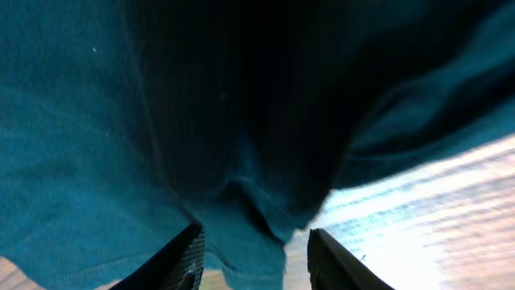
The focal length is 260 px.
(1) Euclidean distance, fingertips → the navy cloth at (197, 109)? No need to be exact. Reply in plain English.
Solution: 5 cm, roughly.
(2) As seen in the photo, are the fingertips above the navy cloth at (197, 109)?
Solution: No.
